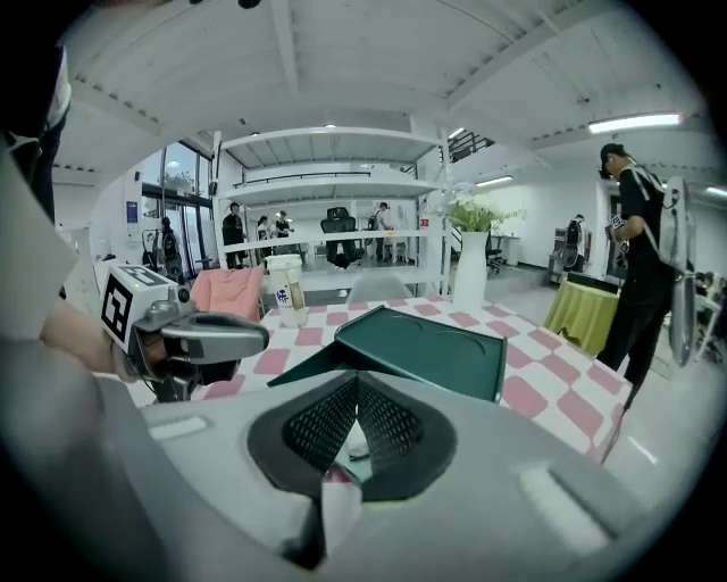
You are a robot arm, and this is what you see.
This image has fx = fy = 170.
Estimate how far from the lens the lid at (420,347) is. About 24.1 centimetres
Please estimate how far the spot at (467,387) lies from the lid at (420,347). About 9.0 centimetres
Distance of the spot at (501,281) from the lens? About 268.6 centimetres
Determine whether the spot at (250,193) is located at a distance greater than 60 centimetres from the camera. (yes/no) Yes
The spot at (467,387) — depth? About 15.9 centimetres
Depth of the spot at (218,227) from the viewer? About 109.4 centimetres
